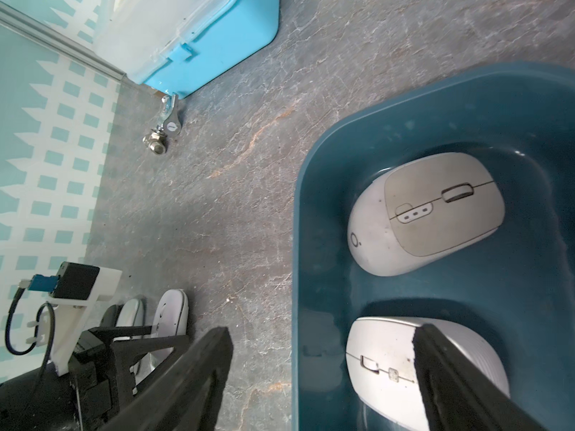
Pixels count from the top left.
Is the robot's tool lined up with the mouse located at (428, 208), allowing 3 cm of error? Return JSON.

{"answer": false}

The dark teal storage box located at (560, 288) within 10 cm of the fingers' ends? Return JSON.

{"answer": false}

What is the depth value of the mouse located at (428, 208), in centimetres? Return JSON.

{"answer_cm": 14.8}

